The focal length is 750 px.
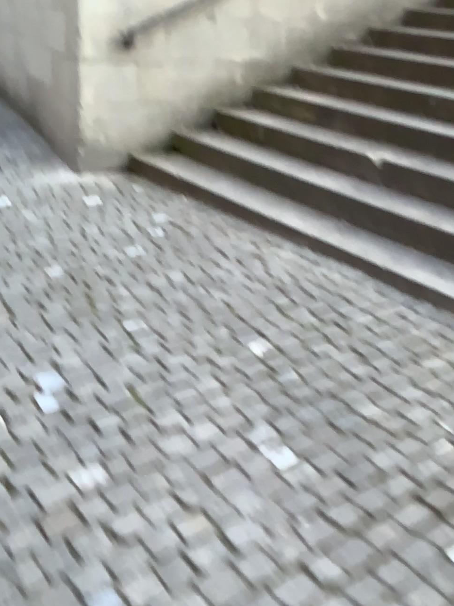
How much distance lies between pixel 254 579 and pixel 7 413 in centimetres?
106

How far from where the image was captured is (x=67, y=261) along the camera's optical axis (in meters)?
3.79

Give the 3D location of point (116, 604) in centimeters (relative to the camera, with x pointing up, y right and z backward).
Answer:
(-70, -25, -178)

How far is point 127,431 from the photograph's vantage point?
2.38 metres

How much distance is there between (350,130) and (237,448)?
3.16m

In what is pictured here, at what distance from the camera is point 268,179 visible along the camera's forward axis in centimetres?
457

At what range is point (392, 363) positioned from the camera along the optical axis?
2.82 metres

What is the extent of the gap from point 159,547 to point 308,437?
2.09 ft

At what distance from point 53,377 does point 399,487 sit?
4.14ft

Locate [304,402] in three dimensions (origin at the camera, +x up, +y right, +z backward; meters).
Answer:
(-0.34, 0.26, -2.56)

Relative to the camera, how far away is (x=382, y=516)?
2.03 m

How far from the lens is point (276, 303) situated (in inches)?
131

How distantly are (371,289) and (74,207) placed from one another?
79.6 inches

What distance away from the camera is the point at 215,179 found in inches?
186

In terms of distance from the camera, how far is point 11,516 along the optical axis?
204cm

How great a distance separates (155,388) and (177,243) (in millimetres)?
1579

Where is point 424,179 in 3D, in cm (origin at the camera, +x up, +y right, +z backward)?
(69, 111, -412)

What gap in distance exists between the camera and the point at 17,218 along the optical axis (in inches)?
172
